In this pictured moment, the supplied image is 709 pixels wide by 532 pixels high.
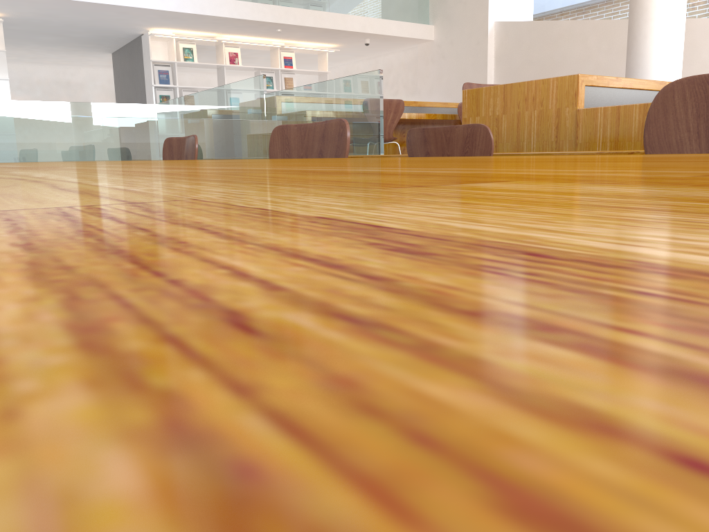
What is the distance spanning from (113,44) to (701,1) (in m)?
7.93

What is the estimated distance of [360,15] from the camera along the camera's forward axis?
350 inches

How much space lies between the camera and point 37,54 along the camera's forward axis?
33.1 ft

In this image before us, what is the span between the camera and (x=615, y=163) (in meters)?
0.19

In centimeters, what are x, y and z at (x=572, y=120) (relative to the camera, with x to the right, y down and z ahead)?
(101, -68, 285)

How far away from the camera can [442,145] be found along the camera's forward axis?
1.89m

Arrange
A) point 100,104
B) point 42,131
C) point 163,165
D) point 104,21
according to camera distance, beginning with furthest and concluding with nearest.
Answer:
point 104,21, point 100,104, point 42,131, point 163,165

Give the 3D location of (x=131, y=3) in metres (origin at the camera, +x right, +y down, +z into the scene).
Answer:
(-2.56, -3.01, 7.06)

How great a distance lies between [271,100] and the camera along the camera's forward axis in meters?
4.92

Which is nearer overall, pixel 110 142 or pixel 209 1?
pixel 110 142

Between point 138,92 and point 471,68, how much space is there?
494 cm

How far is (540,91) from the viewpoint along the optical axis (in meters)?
2.98

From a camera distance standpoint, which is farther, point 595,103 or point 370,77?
point 370,77

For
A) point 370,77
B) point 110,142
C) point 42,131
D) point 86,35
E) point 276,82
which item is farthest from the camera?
point 276,82

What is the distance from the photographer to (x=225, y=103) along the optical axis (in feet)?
18.7

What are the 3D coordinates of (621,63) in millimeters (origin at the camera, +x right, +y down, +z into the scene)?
(3107, -2357, 7146)

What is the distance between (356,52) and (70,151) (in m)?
8.54

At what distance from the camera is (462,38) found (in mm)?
9043

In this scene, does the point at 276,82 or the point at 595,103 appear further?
the point at 276,82

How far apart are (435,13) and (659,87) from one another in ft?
22.9

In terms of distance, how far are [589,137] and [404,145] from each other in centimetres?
316

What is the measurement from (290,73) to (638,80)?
7.52 meters

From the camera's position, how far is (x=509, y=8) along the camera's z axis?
870 cm
